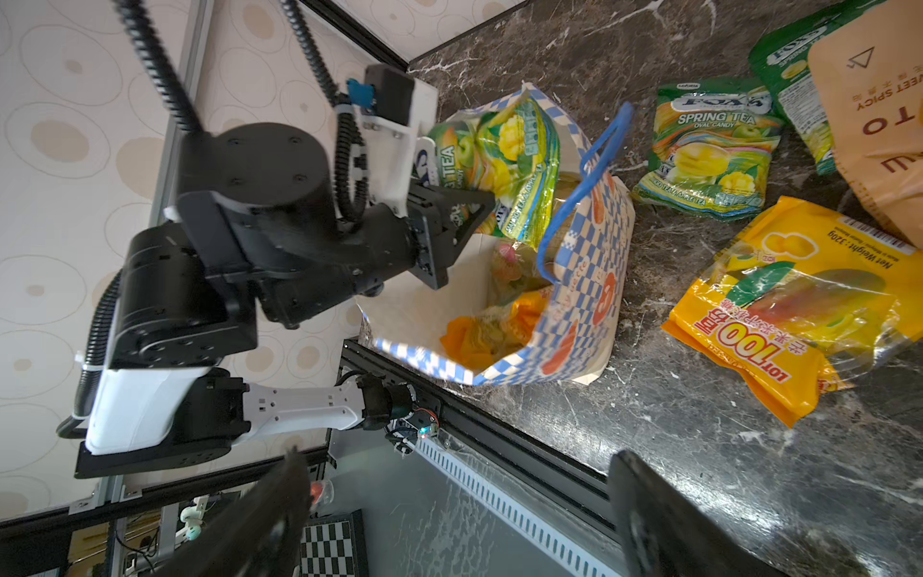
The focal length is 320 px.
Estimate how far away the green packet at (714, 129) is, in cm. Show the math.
Physical size: about 15.7 cm
Endpoints: (694, 213), (727, 78)
Size in the image = sqrt((727 - 694)^2 + (213 - 78)^2) = 139 px
Distance from the camera = focal length * physical size / size in the image = 320 * 15.7 / 139 = 36.1 cm
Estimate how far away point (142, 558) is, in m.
0.71
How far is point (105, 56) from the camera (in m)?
0.53
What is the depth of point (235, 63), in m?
0.66
